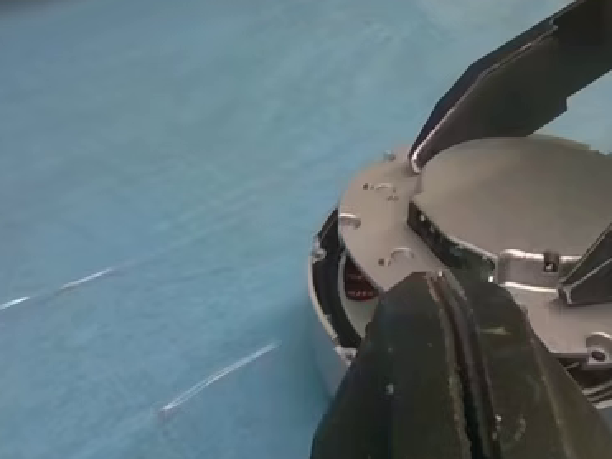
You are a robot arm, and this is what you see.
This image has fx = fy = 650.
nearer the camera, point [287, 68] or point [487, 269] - Point [487, 269]
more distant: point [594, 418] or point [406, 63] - Point [406, 63]
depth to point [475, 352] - 7.2 cm
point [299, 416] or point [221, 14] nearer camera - Point [299, 416]
